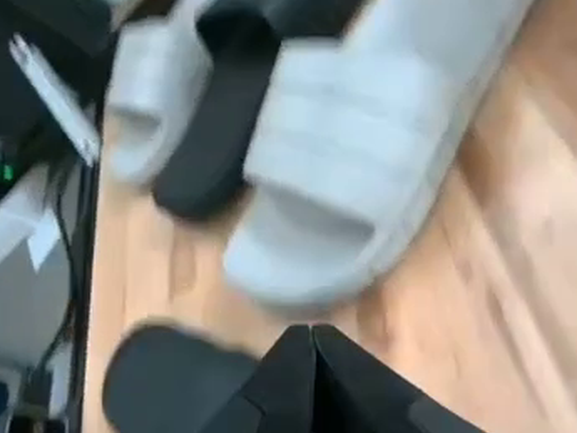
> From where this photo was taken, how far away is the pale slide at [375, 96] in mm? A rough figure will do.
232 millimetres
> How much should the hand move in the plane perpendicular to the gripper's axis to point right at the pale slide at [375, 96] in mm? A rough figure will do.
right by 36 millimetres and up by 38 millimetres
